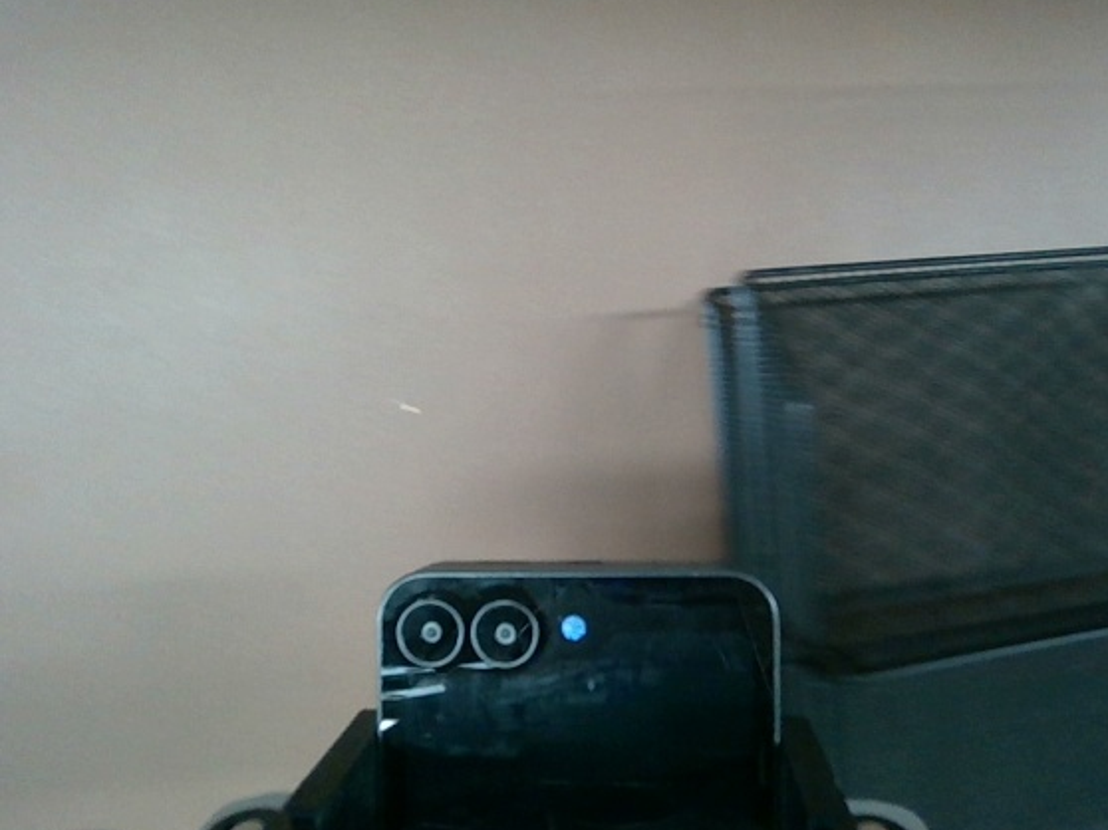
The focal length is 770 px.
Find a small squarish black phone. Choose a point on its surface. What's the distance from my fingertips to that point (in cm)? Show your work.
Where the fingertips would meet: pixel (589, 745), depth: about 16.4 cm
Small squarish black phone: pixel (580, 721), depth: about 14.2 cm
Forward = object depth - fingertip depth = 14.2 - 16.4 = -2.2 cm
Right of the fingertips: about 0.0 cm
Down from the fingertips: about -1.2 cm
Distance = sqrt(forward^2 + right^2 + down^2) = sqrt((-2.2)^2 + 0.0^2 + (-1.2)^2) = 2.5 cm
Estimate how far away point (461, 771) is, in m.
0.14
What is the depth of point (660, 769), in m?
0.14
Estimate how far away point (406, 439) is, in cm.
35.8
